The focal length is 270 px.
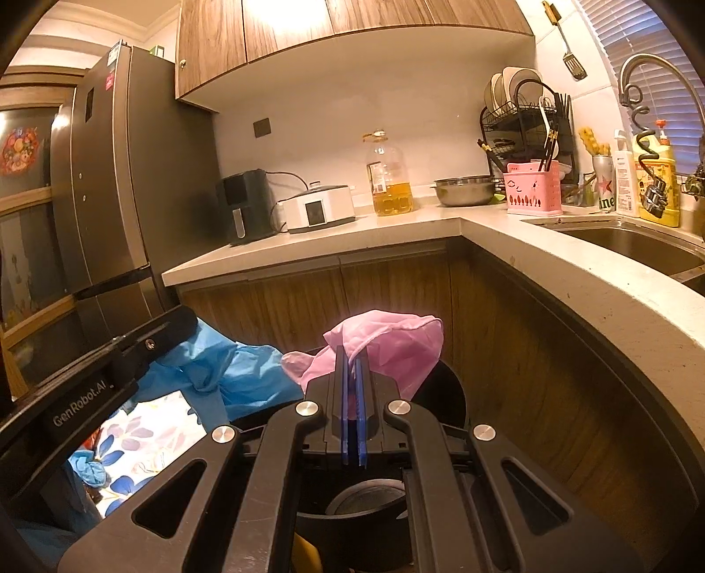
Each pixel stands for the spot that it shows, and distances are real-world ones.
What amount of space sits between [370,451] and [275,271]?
2.431 feet

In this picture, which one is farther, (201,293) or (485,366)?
(201,293)

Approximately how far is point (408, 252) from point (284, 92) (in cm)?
104.9

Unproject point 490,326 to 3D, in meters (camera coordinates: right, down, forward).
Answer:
(0.327, 0.087, 0.573)

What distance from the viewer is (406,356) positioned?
134 mm

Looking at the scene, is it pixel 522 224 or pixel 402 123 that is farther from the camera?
pixel 402 123

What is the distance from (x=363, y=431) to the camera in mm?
76

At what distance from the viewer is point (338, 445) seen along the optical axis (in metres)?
0.071

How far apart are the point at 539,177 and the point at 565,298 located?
427 millimetres

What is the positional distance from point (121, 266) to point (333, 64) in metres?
1.170

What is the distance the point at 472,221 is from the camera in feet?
1.750

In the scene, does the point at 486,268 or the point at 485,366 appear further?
the point at 485,366

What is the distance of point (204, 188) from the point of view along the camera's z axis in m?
1.078

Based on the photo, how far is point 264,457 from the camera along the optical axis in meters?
0.061

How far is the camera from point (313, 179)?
118.4cm

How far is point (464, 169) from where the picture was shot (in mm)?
1096

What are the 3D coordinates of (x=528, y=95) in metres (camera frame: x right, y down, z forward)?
(0.639, -0.692, 0.628)

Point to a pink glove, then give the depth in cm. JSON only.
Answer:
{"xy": [388, 348], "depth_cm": 12.9}
